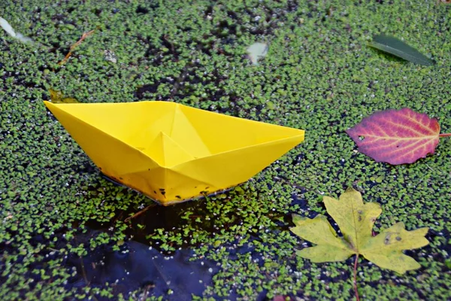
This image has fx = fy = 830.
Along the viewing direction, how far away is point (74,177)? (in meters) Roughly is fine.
Close to 0.57 meters.
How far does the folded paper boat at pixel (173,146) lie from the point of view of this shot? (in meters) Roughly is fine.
The camera is 0.54 meters from the folded paper boat at pixel (173,146).
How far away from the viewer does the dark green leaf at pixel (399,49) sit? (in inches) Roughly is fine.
Looks like 28 inches.
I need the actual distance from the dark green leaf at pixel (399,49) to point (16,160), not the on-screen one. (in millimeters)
About 331 millimeters, straight-line.
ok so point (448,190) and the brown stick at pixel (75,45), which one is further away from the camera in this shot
The brown stick at pixel (75,45) is the more distant one.
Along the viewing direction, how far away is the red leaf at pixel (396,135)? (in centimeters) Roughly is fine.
61 centimeters from the camera.
